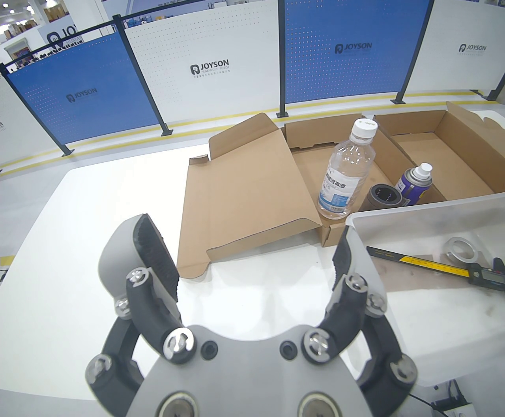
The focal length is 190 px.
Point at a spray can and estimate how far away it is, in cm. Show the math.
Position in the image: (416, 180)
Opposite edges: (402, 198), (429, 164)
Apparent size = sqrt((429 - 402)^2 + (198 - 164)^2) = 43 px
True size ≈ 6.4 cm
Depth = focal length * true size / apparent size = 190 * 6.4 / 43 = 28.3 cm
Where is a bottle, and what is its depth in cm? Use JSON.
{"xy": [351, 160], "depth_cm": 27.4}
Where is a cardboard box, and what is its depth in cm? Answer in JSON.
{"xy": [257, 190], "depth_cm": 39.1}
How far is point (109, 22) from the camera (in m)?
1.528
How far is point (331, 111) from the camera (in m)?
2.215
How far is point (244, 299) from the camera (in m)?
0.309
